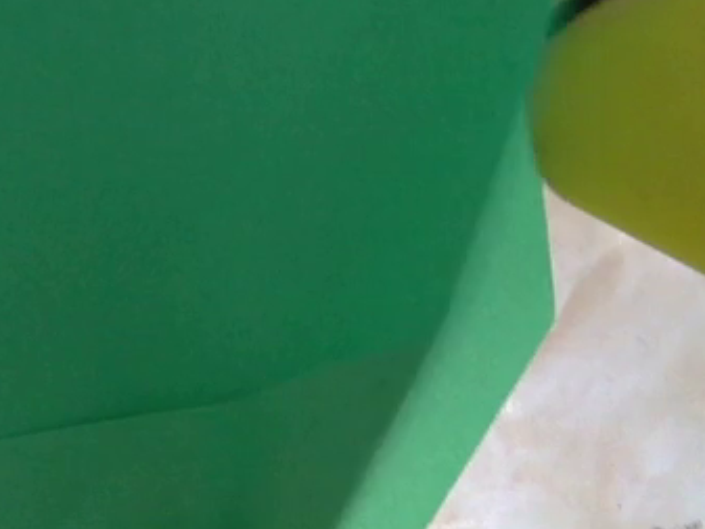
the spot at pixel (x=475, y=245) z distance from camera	13 centimetres
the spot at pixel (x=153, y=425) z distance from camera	11 centimetres
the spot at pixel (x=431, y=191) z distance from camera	13 centimetres
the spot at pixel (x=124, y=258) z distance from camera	11 centimetres
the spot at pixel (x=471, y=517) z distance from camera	13 centimetres
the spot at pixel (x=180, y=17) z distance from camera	11 centimetres
